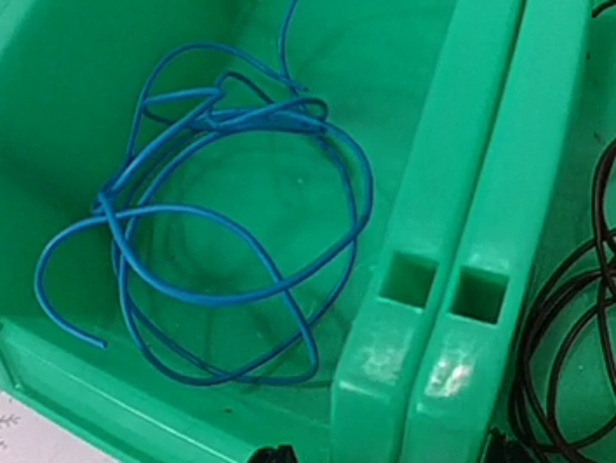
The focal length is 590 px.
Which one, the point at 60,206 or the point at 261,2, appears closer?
the point at 60,206

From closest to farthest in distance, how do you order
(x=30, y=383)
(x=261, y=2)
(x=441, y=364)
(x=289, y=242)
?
(x=441, y=364) < (x=30, y=383) < (x=289, y=242) < (x=261, y=2)

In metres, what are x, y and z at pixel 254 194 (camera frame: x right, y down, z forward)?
(-0.016, -0.011, 0.179)

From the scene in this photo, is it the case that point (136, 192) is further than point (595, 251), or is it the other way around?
point (136, 192)

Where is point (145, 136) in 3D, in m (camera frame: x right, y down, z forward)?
(-0.050, -0.028, 0.176)

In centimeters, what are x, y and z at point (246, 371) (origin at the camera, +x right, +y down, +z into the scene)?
(-1.7, 3.9, 16.1)

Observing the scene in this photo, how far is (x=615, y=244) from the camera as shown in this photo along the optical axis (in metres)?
0.137

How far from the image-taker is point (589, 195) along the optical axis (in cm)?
14.4

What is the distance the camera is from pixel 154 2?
0.162m

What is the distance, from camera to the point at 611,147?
0.141 metres

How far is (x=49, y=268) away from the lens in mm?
153

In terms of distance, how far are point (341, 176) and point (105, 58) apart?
0.075 meters

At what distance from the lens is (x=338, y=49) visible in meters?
0.185

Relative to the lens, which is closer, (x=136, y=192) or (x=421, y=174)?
(x=421, y=174)

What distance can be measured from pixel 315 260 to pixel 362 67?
6.7cm

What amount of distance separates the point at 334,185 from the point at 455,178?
0.094 metres

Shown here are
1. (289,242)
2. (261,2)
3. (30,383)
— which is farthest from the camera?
(261,2)

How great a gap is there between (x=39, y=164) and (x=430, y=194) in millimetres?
108

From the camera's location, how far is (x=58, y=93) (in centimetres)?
14.1

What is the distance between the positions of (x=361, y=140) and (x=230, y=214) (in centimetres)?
4.5

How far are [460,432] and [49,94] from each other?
0.123m

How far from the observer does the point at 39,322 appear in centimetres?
14.6

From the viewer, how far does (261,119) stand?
0.572ft
